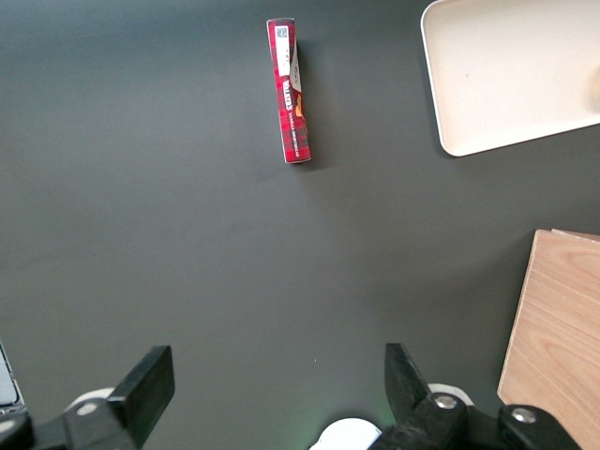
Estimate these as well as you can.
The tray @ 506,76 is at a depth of 25.2 inches.
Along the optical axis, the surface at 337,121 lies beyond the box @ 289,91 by 4.1 inches.
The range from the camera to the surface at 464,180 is 26.4 inches.
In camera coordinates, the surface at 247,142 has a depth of 26.3 inches.
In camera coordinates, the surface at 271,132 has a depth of 26.2 inches.
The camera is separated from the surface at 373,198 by 26.8 inches.
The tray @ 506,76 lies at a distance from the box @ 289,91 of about 15.6 inches.
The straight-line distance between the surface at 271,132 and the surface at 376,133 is 7.5 inches.
